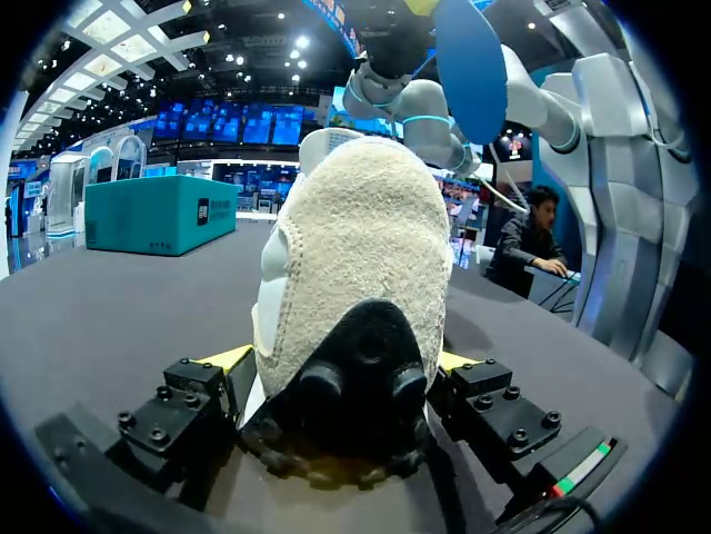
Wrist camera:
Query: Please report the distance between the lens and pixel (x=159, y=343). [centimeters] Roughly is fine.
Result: about 12 centimetres
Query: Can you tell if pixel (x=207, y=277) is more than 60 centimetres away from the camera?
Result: nope
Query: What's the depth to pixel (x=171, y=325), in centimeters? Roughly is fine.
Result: about 15 centimetres
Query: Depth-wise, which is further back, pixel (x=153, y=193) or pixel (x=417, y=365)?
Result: pixel (x=153, y=193)
